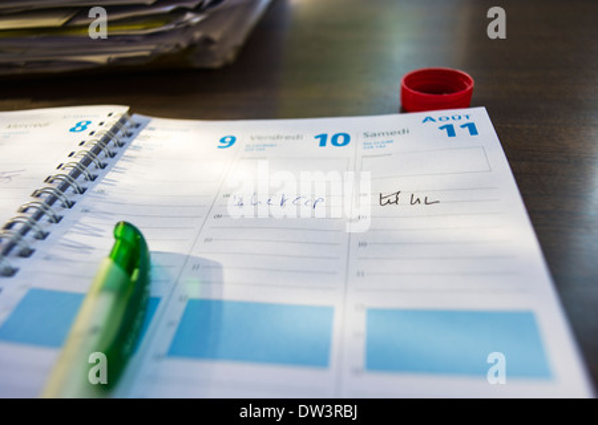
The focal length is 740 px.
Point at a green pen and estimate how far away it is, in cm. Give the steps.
Pixel: (105, 322)
Opposite edges: (75, 396), (141, 234)
Size in the image = √((141 - 75)² + (396 - 234)²) = 175 px
Real size ≈ 4.6 cm
Distance = focal length × real size / size in the image = 740 × 4.6 / 175 = 19.5 cm
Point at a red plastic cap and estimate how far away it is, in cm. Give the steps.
Pixel: (436, 89)
Opposite edges: (401, 92), (472, 86)
Size in the image = √((472 - 401)² + (92 - 86)²) = 71 px
Real size ≈ 2.9 cm
Distance = focal length × real size / size in the image = 740 × 2.9 / 71 = 30.2 cm
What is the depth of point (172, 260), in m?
0.225
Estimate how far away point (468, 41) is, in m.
0.367
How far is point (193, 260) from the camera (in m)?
0.225
